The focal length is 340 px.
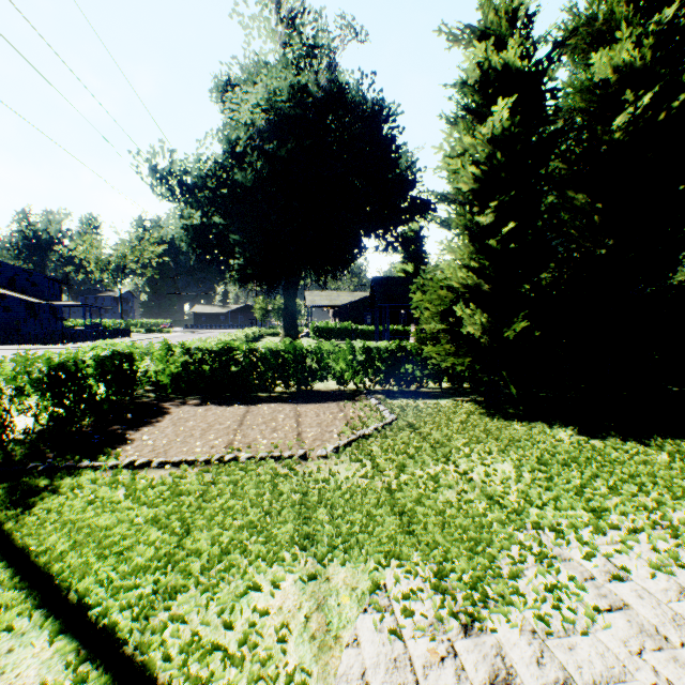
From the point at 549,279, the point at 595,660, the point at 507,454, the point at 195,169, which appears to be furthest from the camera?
the point at 195,169

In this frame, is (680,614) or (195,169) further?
(195,169)

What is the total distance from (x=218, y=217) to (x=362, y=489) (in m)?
29.2

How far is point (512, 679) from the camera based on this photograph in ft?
8.18

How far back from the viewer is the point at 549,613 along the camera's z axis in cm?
301

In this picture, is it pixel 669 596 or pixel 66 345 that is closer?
pixel 669 596

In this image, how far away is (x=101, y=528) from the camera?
4.18m

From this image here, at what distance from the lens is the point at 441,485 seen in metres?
5.36

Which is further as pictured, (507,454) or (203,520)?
(507,454)

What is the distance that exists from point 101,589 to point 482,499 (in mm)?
4650

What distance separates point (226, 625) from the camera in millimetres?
2885

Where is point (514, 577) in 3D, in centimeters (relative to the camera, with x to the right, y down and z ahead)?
(174, 238, 347)

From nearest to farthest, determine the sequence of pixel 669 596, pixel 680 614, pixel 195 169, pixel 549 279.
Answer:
pixel 680 614, pixel 669 596, pixel 549 279, pixel 195 169

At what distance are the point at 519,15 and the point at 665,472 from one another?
39.6 ft

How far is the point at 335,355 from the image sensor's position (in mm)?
12844

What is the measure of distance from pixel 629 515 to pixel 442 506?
247 centimetres

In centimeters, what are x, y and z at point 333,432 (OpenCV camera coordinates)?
(-21, 209, 791)

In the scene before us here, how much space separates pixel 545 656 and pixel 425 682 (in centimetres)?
100

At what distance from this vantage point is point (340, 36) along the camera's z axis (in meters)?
24.4

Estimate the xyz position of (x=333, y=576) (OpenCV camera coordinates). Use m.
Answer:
(-0.09, 2.38, 3.49)

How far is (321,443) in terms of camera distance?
7.22m

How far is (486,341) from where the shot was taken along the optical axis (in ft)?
30.5

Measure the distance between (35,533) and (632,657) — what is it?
19.8ft
